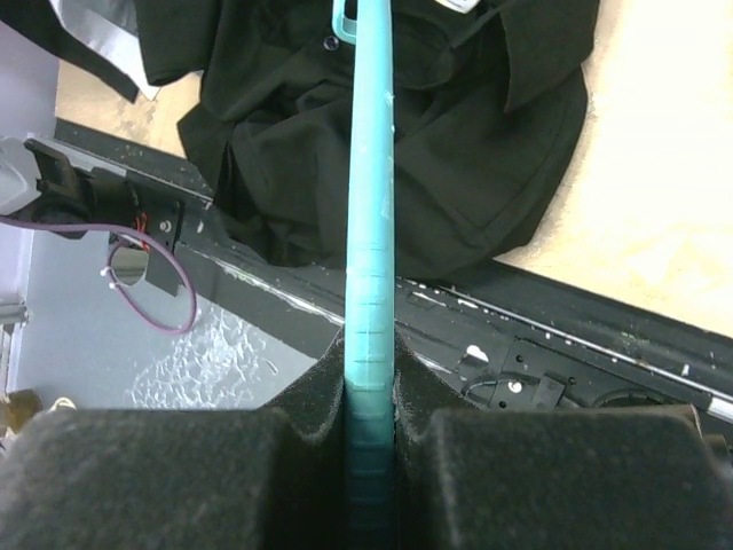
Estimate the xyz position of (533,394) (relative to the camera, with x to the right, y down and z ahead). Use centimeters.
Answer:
(12.2, 8.7, 34.4)

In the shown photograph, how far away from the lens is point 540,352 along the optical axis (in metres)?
0.340

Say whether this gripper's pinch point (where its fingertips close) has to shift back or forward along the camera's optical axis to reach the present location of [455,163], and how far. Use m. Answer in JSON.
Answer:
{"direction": "forward", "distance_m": 0.174}

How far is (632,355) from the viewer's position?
0.319 metres

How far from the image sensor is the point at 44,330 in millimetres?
737

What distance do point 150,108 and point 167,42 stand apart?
0.176 m

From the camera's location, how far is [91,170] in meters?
0.625

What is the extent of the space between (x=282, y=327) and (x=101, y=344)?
35.5 centimetres

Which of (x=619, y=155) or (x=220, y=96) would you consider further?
(x=220, y=96)

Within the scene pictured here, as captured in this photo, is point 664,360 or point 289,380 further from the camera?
point 289,380

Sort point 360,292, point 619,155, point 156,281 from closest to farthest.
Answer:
point 360,292 → point 619,155 → point 156,281

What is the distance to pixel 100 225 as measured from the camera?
0.520 m

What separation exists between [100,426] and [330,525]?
0.042 m

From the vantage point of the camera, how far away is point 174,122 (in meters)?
0.550

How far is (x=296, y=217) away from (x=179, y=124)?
24.7cm

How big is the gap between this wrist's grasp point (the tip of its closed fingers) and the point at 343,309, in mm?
285

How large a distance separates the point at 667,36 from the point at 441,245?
0.204 m

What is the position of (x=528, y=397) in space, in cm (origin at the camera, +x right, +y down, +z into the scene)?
(11.9, 8.9, 34.6)

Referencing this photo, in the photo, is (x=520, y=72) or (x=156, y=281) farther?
(x=156, y=281)

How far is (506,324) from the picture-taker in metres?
0.359

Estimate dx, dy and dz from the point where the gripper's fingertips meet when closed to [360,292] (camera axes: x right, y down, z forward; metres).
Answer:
(-0.002, -0.013, -0.051)

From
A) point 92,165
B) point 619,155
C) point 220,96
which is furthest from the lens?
point 92,165

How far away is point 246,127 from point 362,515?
1.253 ft

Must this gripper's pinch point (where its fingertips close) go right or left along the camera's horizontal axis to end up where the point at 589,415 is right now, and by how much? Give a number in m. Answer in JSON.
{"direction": "right", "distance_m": 0.018}

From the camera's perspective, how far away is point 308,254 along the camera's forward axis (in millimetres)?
434

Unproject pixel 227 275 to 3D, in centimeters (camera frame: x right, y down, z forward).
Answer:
(-16.6, -0.6, 50.7)

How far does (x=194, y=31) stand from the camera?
0.416m
